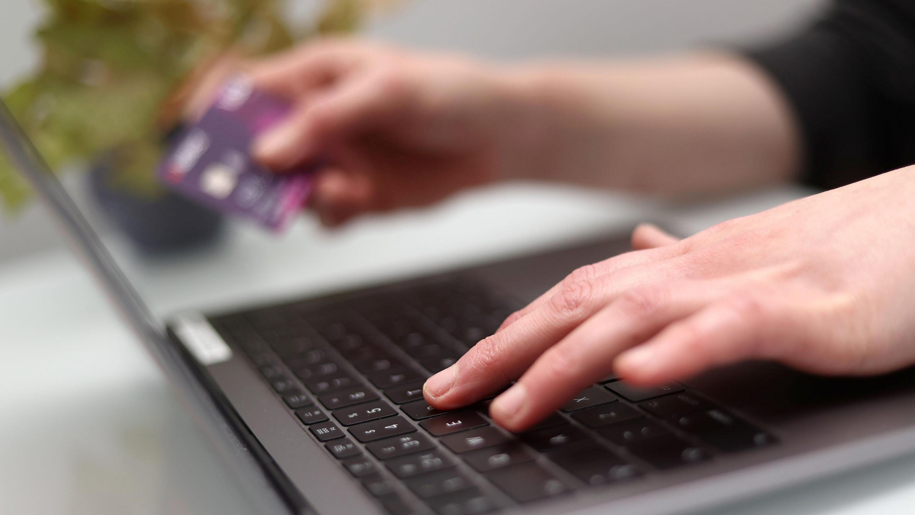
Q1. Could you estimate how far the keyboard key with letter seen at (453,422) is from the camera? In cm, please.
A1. Somewhere near 29.3 centimetres.

